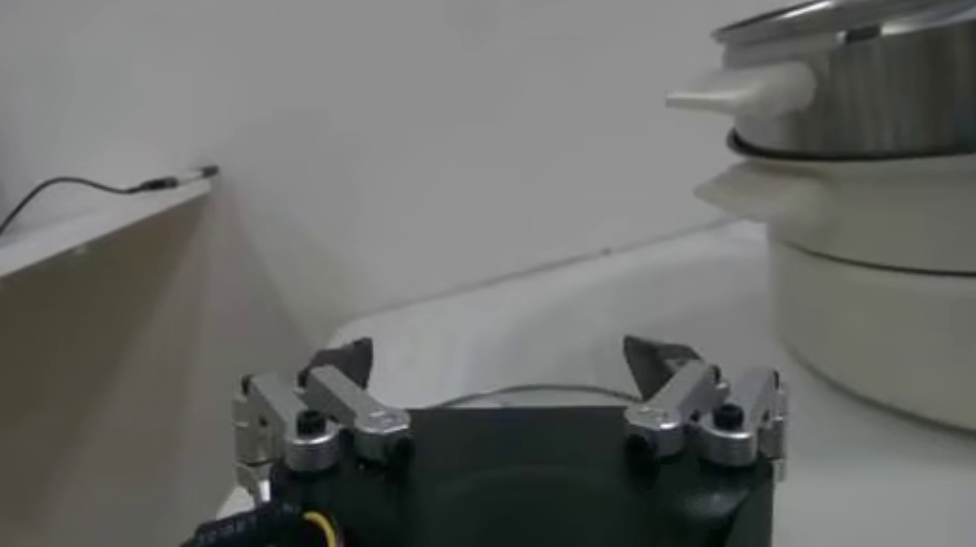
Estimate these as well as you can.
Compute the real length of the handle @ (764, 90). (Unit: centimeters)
8.2 cm
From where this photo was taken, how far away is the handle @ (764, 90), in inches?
12.4 in
